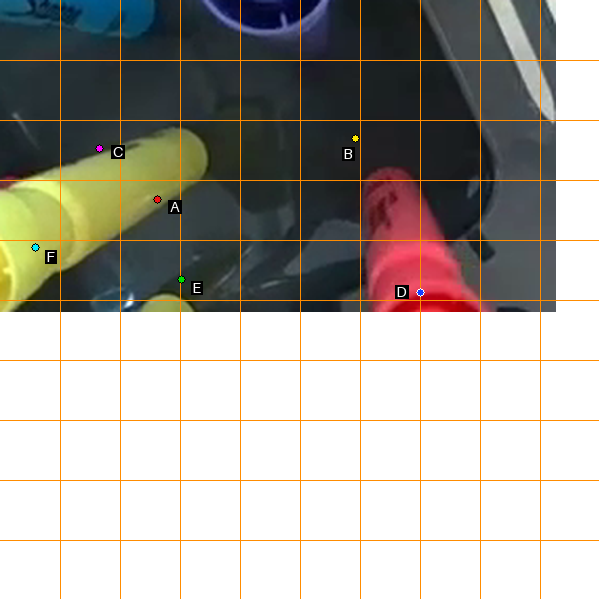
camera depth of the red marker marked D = 9.2 centimeters
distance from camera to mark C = 21.8 centimeters
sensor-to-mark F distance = 10.4 centimeters
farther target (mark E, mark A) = mark E
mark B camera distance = 20.8 centimeters
